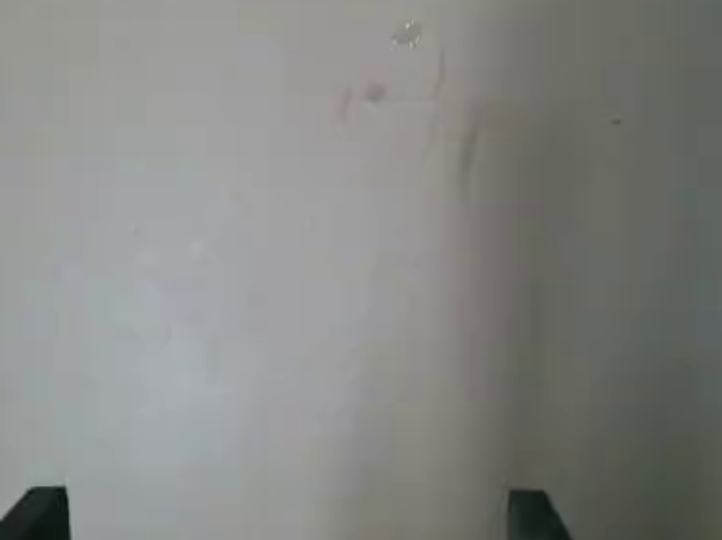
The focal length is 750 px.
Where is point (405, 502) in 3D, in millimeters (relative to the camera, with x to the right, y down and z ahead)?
(37, 199, 638)

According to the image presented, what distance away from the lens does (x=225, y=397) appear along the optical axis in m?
0.623

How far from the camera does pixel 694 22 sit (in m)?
0.575

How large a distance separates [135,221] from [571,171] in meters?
0.353

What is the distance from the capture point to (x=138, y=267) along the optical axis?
0.605 meters

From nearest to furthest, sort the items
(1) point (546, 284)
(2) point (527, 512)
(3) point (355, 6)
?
(2) point (527, 512), (3) point (355, 6), (1) point (546, 284)

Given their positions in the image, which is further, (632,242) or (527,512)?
(632,242)

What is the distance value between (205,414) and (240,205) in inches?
7.06

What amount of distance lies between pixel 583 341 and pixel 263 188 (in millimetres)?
289

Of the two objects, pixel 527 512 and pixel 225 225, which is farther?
pixel 225 225

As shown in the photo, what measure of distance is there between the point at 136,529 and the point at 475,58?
48.8 centimetres

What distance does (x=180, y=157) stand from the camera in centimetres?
59.0

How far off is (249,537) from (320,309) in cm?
21.2

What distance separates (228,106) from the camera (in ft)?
1.915

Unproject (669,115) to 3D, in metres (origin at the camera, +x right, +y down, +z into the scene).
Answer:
(0.241, -0.121, 0.587)

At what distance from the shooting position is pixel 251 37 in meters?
0.575

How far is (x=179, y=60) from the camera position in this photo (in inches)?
22.73

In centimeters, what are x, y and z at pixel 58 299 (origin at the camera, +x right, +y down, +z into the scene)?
(-25.2, 2.5, 60.8)

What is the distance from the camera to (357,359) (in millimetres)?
618

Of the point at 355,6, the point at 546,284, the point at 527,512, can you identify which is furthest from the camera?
the point at 546,284

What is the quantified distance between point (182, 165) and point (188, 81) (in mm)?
67

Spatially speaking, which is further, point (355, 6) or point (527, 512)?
point (355, 6)

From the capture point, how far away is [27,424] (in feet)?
2.052
